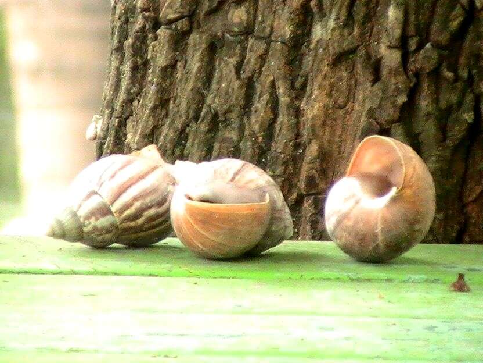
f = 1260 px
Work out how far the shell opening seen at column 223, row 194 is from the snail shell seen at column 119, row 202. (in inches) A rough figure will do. 2 inches or so.
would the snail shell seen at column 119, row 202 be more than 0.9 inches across yes
